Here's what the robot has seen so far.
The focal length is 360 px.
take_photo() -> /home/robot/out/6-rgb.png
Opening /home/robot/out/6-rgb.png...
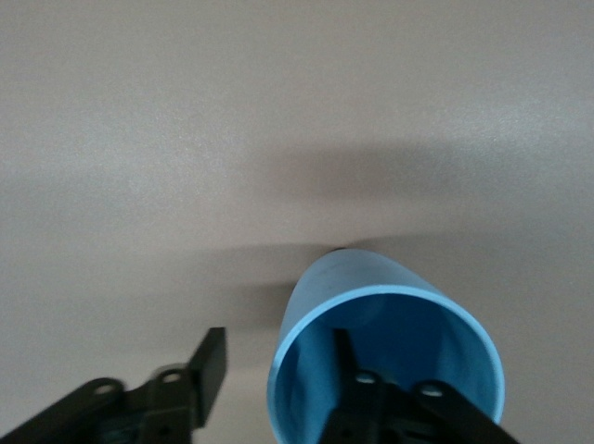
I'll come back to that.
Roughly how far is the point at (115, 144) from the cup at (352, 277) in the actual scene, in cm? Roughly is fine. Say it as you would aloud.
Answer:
Fifteen centimetres
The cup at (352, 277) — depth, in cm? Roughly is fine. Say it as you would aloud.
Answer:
Twelve centimetres
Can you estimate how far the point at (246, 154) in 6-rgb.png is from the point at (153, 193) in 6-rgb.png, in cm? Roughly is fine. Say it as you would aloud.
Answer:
Six centimetres
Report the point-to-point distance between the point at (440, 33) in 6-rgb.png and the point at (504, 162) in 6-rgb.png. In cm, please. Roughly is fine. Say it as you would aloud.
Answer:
Eight centimetres
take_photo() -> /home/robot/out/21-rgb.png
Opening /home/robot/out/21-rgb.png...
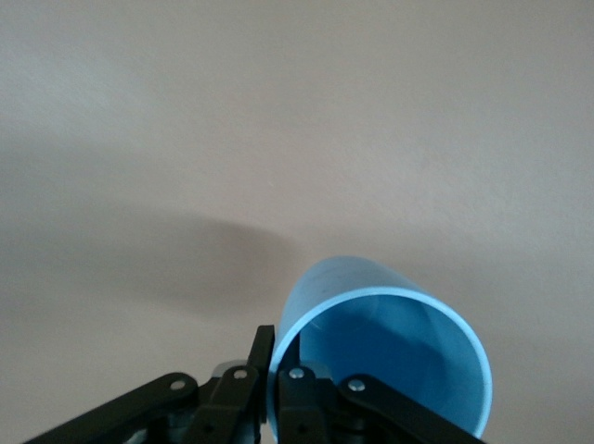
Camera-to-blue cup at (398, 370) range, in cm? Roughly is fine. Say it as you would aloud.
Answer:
Eighteen centimetres
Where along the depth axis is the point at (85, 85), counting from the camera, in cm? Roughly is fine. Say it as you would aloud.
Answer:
Twenty-six centimetres
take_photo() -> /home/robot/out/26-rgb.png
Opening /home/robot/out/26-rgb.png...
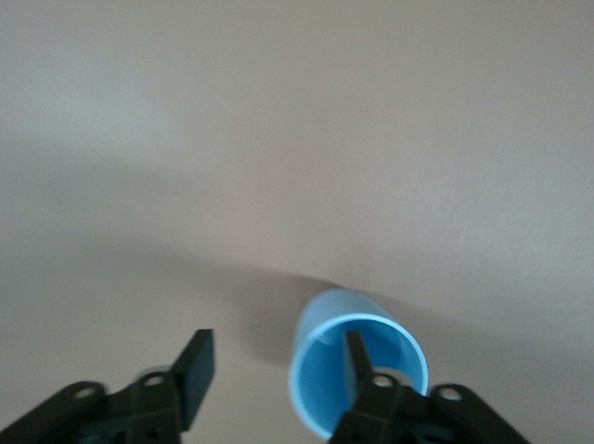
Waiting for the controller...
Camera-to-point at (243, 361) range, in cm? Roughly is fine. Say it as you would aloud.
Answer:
Twenty-nine centimetres
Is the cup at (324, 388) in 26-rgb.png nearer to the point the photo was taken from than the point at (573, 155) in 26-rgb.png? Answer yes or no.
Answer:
Yes
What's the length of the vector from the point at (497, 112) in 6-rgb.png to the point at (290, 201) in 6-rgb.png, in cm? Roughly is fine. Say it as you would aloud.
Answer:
Twelve centimetres
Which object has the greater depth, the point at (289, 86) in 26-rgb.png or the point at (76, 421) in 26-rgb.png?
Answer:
The point at (289, 86) in 26-rgb.png
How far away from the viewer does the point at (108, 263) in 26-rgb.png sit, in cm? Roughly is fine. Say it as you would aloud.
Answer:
Twenty-eight centimetres
